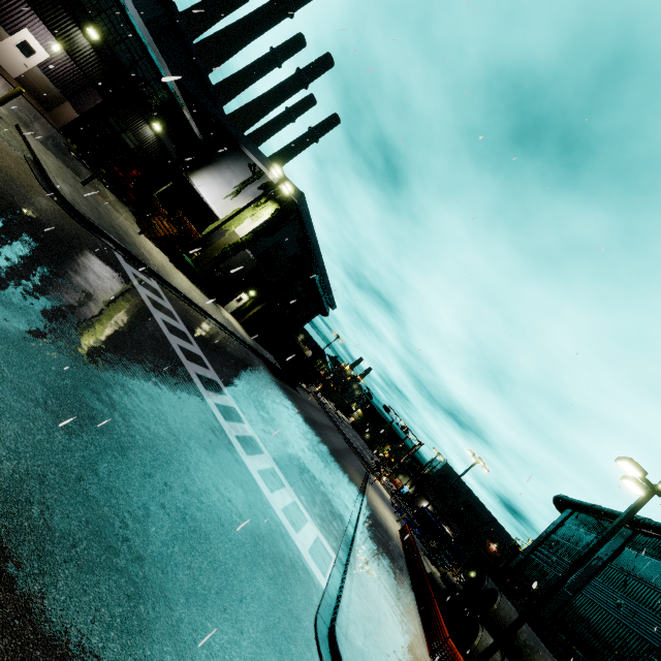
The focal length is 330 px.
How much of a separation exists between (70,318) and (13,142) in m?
9.80

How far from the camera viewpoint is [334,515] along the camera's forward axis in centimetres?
1520

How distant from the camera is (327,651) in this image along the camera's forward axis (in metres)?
6.94

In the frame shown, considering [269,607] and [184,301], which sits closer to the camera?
[269,607]

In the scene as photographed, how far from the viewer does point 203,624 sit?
188 inches

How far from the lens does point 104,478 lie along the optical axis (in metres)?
5.04

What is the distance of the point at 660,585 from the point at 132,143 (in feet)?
147

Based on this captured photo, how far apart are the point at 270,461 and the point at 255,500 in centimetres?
350

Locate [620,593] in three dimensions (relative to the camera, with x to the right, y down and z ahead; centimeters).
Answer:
(1809, 1642, 2064)

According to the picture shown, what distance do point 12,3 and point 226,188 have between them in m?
14.0

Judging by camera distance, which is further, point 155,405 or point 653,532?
point 653,532

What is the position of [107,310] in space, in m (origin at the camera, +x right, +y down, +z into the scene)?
(-6.26, -0.57, 9.29)

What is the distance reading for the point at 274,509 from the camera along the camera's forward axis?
9.77 m

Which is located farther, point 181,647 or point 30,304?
point 30,304

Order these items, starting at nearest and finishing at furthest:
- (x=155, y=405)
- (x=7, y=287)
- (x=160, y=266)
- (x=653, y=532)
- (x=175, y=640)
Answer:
(x=175, y=640) → (x=7, y=287) → (x=155, y=405) → (x=160, y=266) → (x=653, y=532)

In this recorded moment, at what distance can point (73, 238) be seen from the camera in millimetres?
10859

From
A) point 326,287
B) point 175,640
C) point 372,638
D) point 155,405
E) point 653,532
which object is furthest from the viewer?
point 326,287

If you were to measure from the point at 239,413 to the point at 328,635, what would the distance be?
308 inches

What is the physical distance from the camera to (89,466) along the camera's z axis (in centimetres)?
495

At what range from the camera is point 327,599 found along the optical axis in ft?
28.2

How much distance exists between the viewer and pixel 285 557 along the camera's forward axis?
8344mm

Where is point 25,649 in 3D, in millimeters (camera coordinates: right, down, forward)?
(-2705, 2824, 2930)

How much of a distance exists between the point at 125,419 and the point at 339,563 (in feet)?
29.1
